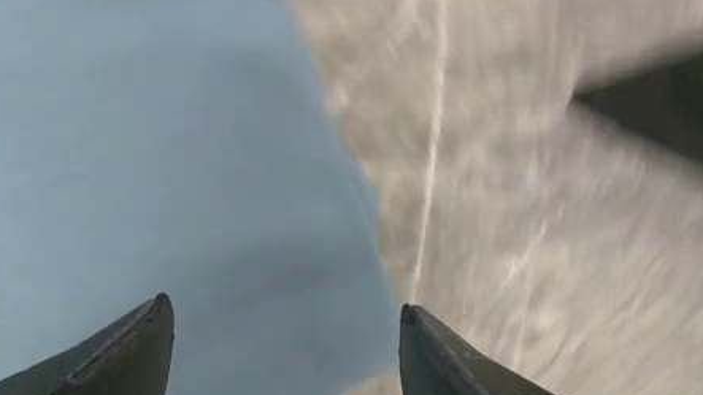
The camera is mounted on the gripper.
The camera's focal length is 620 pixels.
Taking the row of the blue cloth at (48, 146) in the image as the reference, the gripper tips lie below it.
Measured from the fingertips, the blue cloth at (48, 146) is 17.3 cm away.
